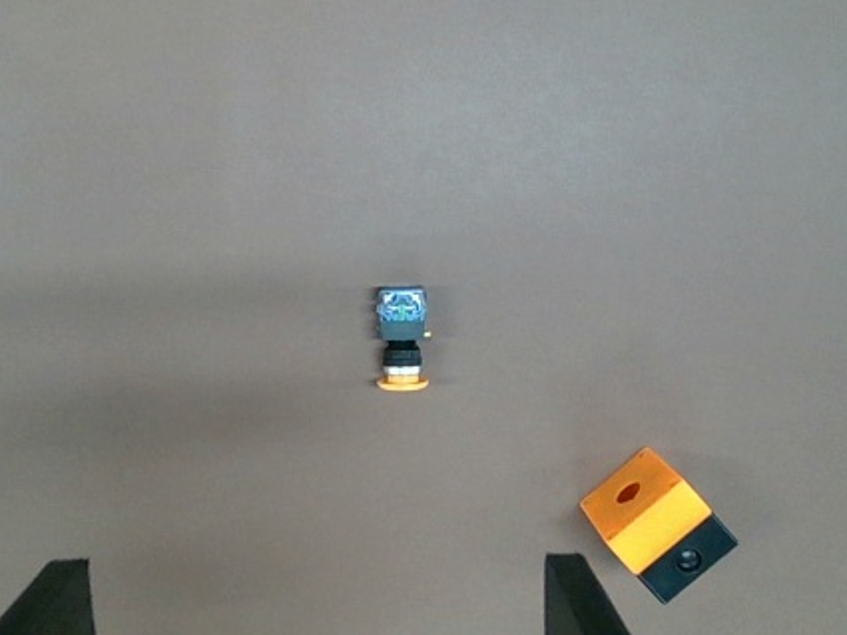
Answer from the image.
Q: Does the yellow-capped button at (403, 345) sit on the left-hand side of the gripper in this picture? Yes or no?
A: no
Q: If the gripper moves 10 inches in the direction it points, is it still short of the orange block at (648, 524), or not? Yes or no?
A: yes
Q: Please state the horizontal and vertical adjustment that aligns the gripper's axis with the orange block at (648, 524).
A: 8.3 inches to the right, 5.8 inches down
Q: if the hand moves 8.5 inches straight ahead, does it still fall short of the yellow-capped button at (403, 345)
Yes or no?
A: yes
